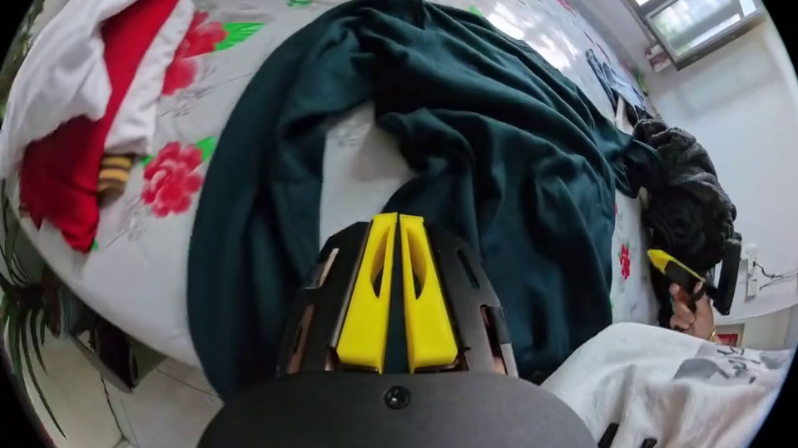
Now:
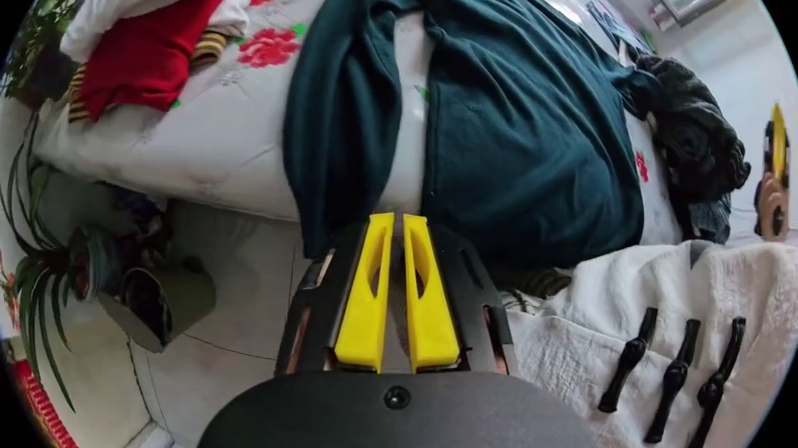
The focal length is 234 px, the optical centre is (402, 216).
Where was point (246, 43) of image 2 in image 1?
[151, 166]
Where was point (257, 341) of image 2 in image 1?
hidden
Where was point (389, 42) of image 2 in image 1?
[311, 175]
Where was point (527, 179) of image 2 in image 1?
hidden
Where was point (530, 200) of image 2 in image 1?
hidden
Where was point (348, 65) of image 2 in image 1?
[248, 236]
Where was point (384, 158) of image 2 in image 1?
hidden
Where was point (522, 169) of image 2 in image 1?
hidden
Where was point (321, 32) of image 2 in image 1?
[221, 167]
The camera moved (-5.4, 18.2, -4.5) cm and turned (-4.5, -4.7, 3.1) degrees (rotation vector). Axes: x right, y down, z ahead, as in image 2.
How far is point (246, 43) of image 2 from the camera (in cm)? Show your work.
Same point in image 1: (151, 166)
Lens distortion: too large to triangulate
Depth by eye ≈ 22.5 cm
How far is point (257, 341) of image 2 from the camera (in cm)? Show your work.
Same point in image 1: hidden, so can't triangulate
Depth by eye ≈ 92.7 cm
